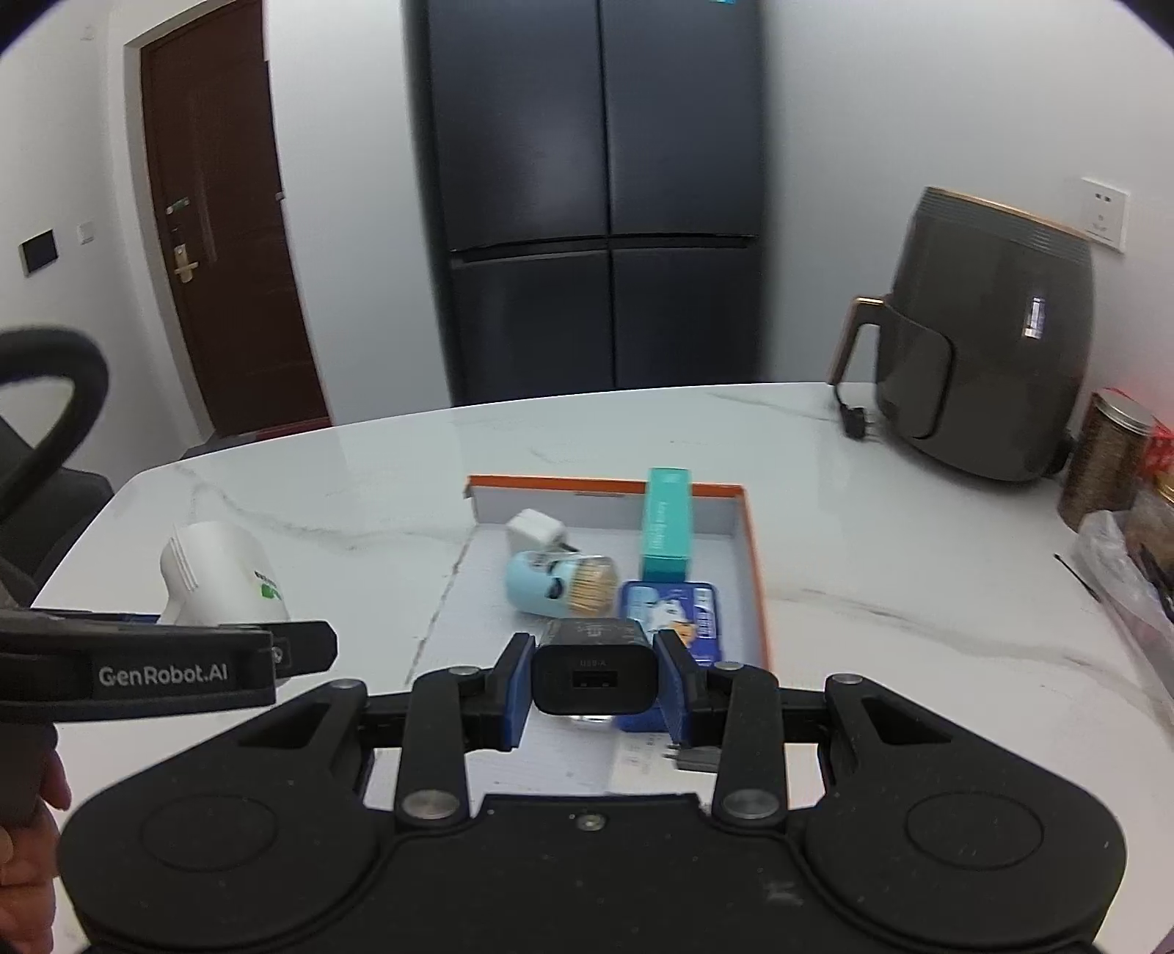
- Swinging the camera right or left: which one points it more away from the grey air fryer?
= left
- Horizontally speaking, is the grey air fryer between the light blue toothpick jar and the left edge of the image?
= no
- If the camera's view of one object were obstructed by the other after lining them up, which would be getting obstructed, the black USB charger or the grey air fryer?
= the grey air fryer
